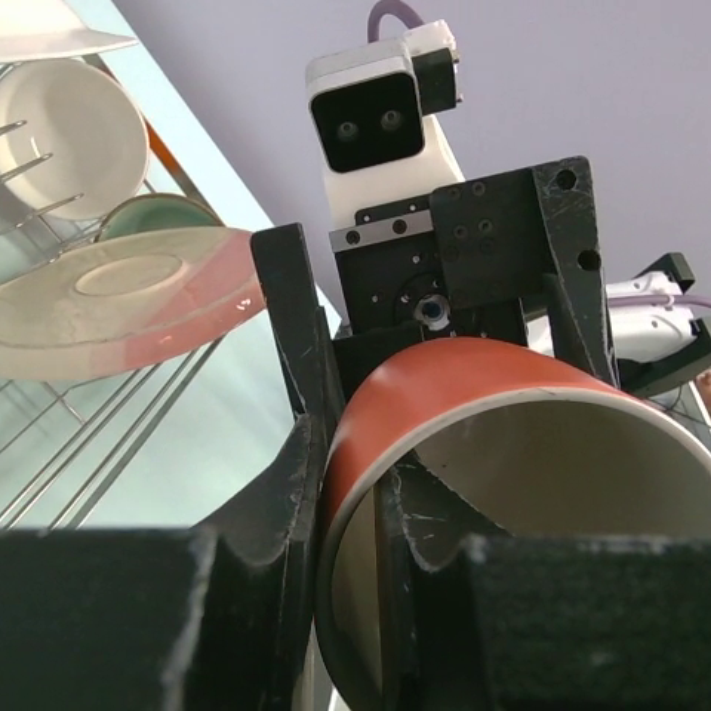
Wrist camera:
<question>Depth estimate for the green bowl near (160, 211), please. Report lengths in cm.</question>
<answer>Somewhere near 46.6 cm.</answer>
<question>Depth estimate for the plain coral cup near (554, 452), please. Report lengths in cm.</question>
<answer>Somewhere near 16.8 cm.</answer>
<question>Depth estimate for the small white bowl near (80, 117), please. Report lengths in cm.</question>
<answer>Somewhere near 44.0 cm.</answer>
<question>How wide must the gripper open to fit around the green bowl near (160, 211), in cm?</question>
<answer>About 2.8 cm.</answer>
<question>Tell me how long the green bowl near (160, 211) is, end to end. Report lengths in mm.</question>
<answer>80 mm or so.</answer>
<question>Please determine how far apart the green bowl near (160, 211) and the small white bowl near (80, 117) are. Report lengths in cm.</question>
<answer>The distance is about 8.8 cm.</answer>
